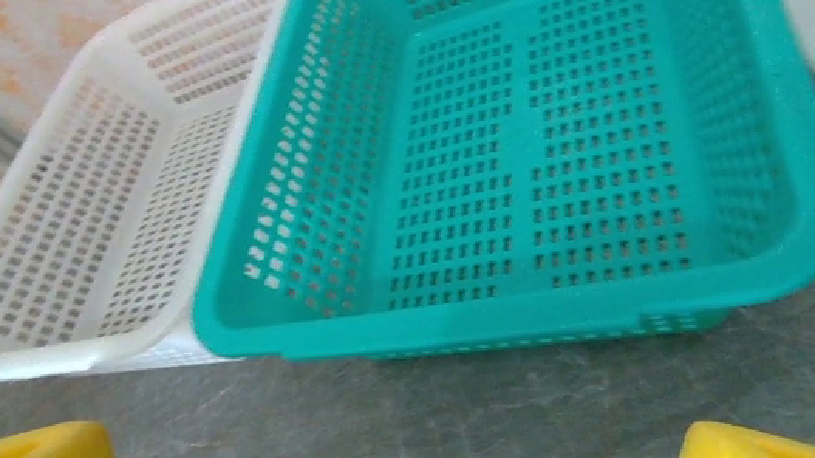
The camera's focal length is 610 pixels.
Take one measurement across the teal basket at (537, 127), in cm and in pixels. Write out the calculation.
True size ≈ 26.5 cm
Opposite edges: (251, 125), (805, 74)
Apparent size = √((805 − 251)² + (125 − 74)²) = 556 px
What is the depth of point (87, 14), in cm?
60.5
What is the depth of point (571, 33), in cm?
41.2
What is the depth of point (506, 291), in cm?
33.0
